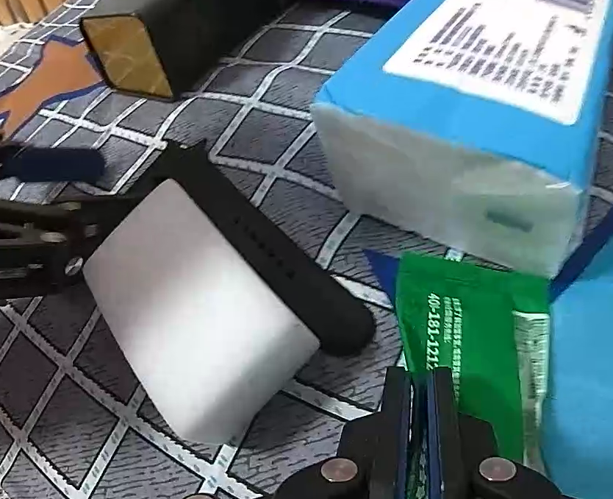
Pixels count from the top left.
From the camera's point of view, how much farther is the surface at 317,187 than the surface at 608,456 (cm)? A rough figure will do.
Answer: 9
From the camera's point of view, how much farther is the surface at 459,245 than the green packet at 470,322 (cm)? A rough figure will do.
Answer: 2
From this vantage point, how far off is the blue tissue pack at 484,87 (cm)? A rough figure will do.
Answer: 12
What's the depth to the surface at 574,309 (cm)? A rough figure will do.
Answer: 13
Find the depth of the surface at 425,88. In cm, please. A rough figure will do.
Answer: 13
